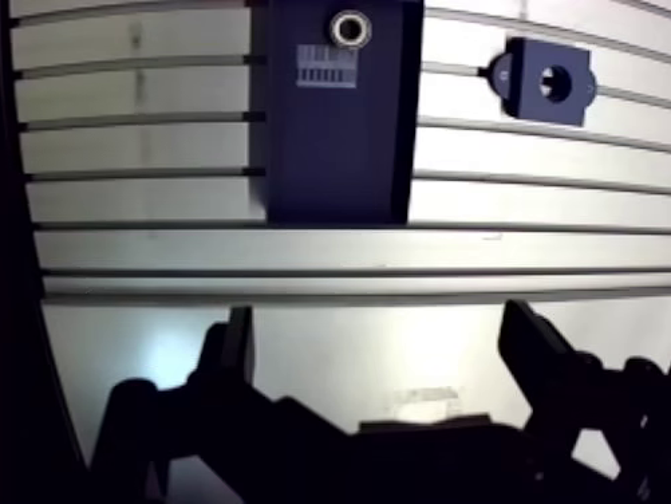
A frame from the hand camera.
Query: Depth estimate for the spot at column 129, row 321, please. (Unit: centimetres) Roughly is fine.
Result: 48 centimetres
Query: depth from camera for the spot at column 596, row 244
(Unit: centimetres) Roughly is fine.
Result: 53 centimetres
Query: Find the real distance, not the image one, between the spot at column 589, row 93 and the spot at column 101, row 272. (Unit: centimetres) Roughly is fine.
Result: 51 centimetres
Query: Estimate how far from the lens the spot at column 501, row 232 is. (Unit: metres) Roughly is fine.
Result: 0.50 metres
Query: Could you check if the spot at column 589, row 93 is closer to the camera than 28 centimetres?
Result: Nope
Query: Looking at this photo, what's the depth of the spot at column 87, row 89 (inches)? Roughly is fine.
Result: 16 inches
